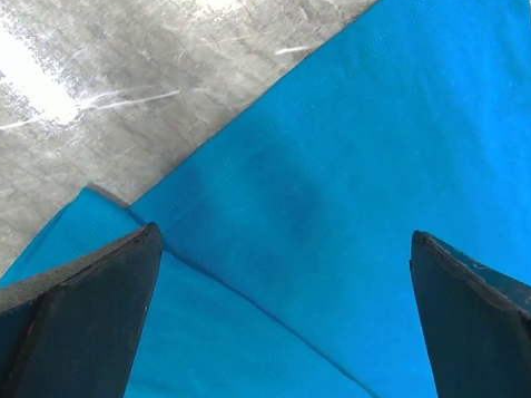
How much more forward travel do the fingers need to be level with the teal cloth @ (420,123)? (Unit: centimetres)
10.0

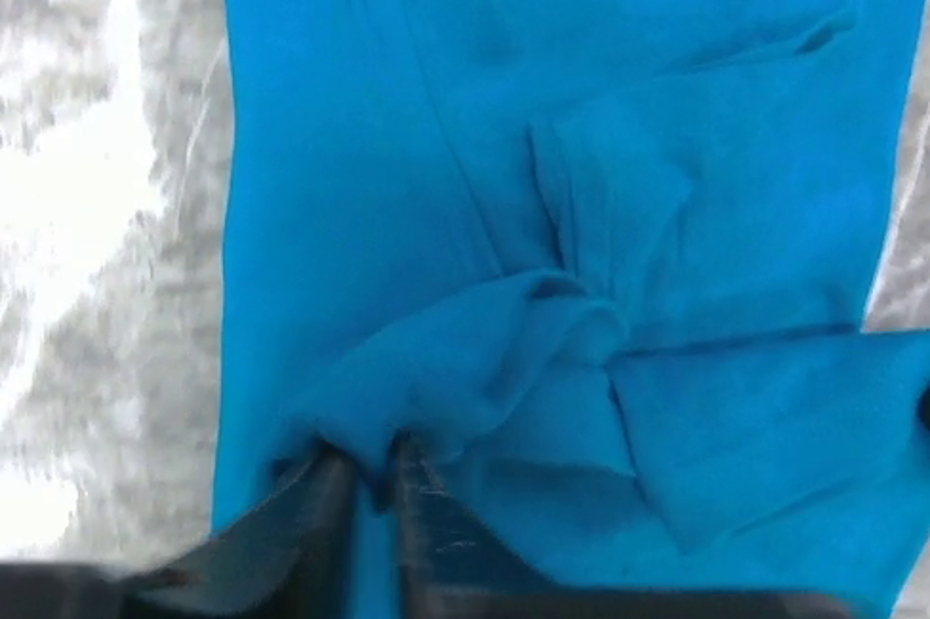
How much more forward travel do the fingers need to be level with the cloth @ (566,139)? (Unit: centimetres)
8.5

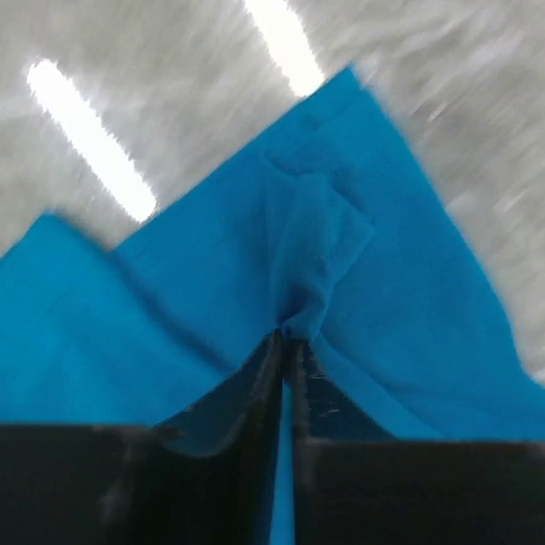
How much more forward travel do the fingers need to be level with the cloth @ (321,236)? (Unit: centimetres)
2.8

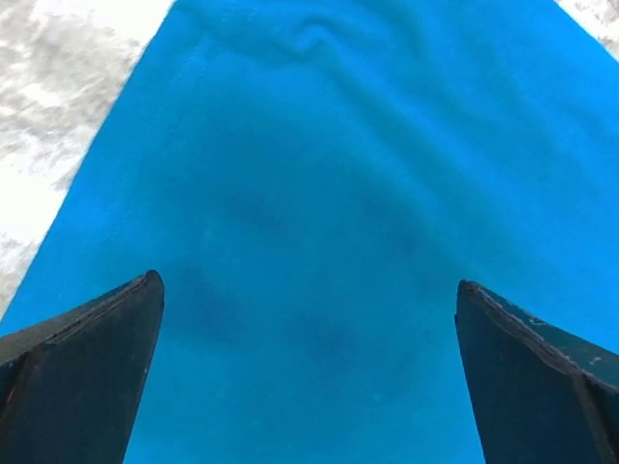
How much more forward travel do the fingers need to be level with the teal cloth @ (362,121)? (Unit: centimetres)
7.6

